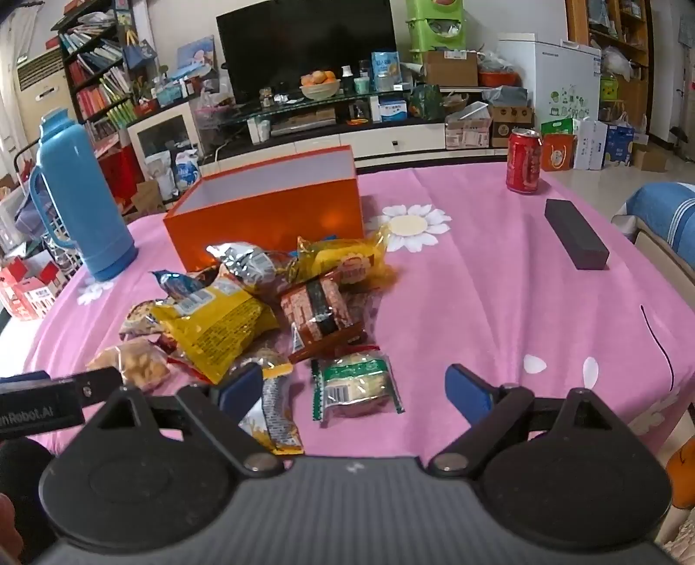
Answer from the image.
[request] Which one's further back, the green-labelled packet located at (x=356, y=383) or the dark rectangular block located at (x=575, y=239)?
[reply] The dark rectangular block
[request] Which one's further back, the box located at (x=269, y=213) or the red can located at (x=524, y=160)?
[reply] The red can
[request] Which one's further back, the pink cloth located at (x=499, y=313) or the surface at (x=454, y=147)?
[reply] The surface at (x=454, y=147)
